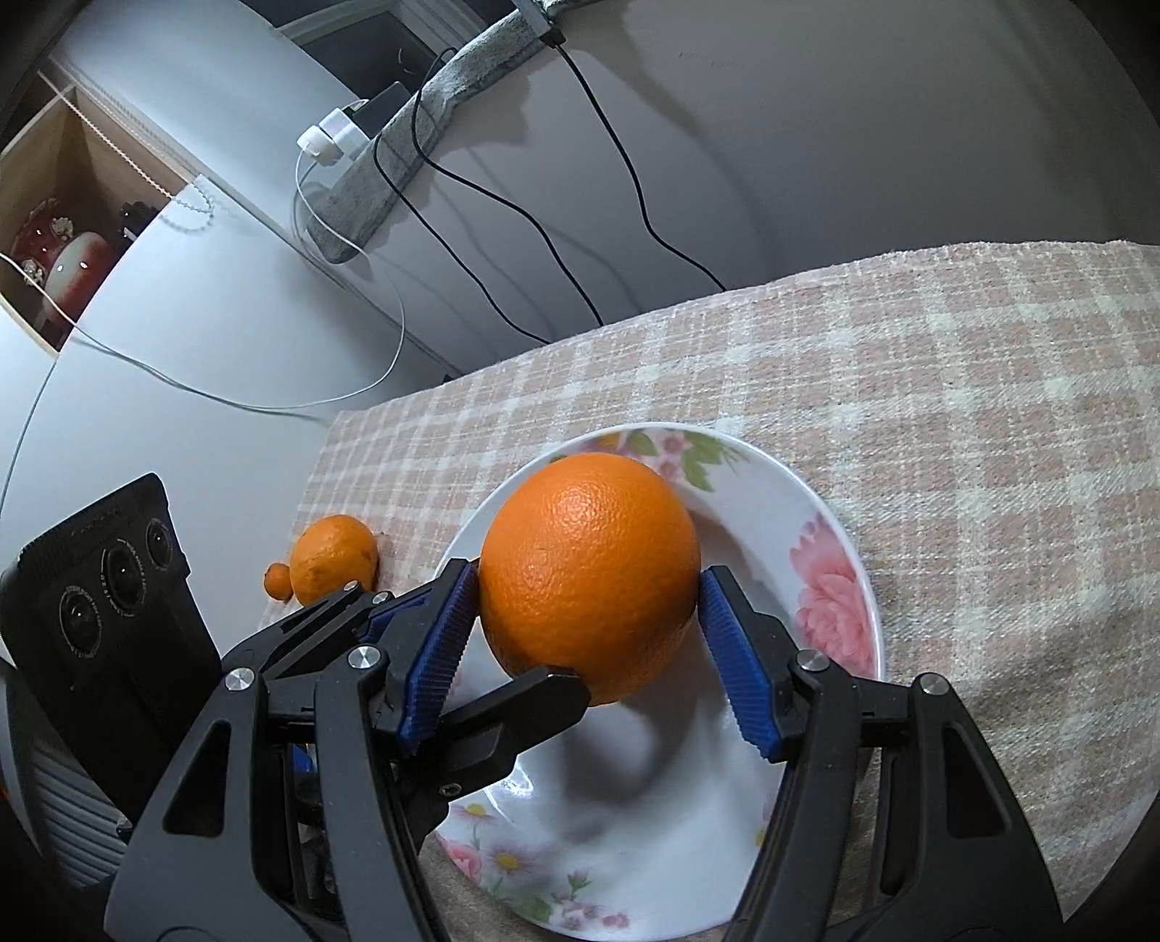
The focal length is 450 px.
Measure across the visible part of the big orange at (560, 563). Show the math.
Physical size ≈ 5.8 cm
Edge pixels: (486, 538), (693, 609)
Size in the image = √((693 − 486)² + (609 − 538)²) = 219 px
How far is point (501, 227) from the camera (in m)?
0.41
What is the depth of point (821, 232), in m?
0.32
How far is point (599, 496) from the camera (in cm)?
11.0
